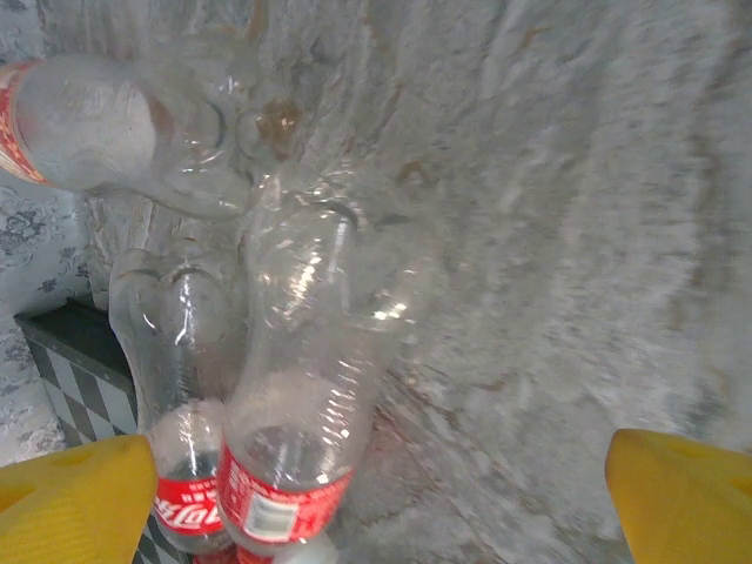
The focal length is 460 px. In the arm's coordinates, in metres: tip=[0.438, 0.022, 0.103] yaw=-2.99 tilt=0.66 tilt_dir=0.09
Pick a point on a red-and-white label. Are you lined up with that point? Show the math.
Red-and-white label: pixel (273, 516)
Going straight down, the gripper lands at: (533, 307)
Gap right in the picture ≈ -0.076 m
Gap up in the picture ≈ -0.093 m
Picture right, in the arm's axes = (cos(yaw), sin(yaw)) = (cos(-2.99), sin(-2.99)) = (-0.989, -0.151)
Picture up, in the arm's axes = (-sin(yaw), cos(yaw)) = (0.151, -0.989)
Move = gap right × picture right + gap up × picture up = -0.076 × (-0.989, -0.151) + (-0.093) × (0.151, -0.989) = (0.061, 0.103) m
Goal = tip + move = (0.438, 0.022) + (0.061, 0.103) = (0.499, 0.125) m
Distance to move = √(0.061² + 0.103²) = 0.120 m
Lined up (within 0.02 m)? 0.120 ≥ 0.02, so no
